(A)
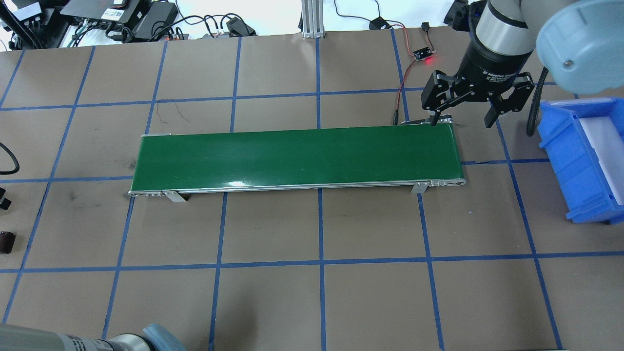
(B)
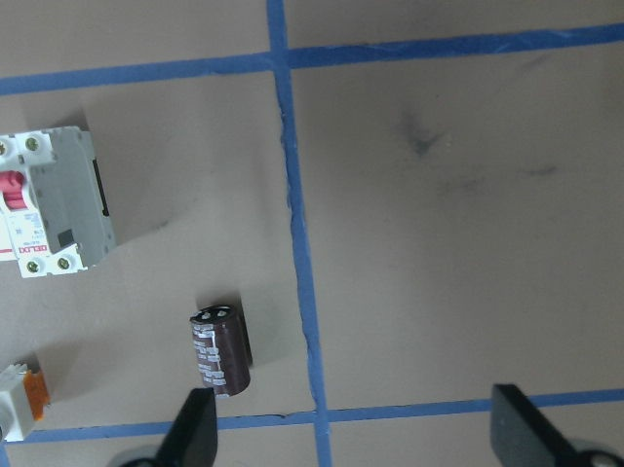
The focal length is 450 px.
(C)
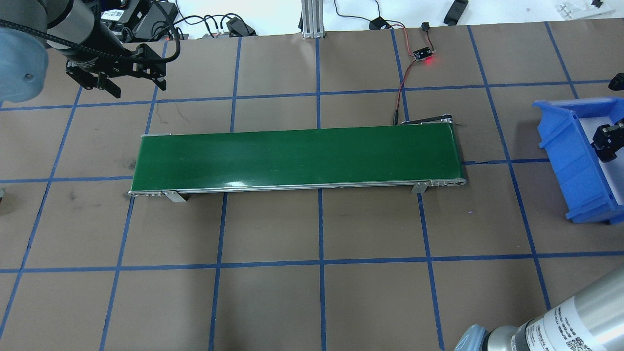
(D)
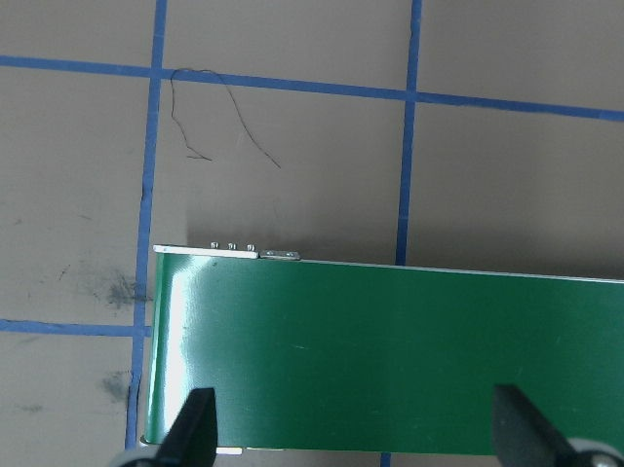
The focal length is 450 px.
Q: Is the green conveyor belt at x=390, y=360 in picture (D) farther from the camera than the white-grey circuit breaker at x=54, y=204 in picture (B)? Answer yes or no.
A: yes
